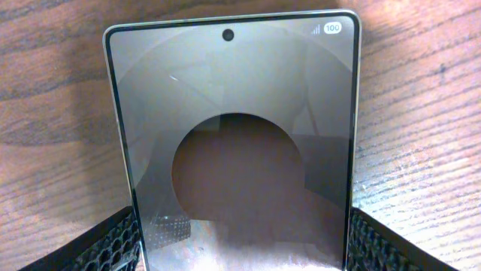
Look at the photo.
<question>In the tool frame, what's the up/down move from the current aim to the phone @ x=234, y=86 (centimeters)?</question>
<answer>5.3 cm up.</answer>
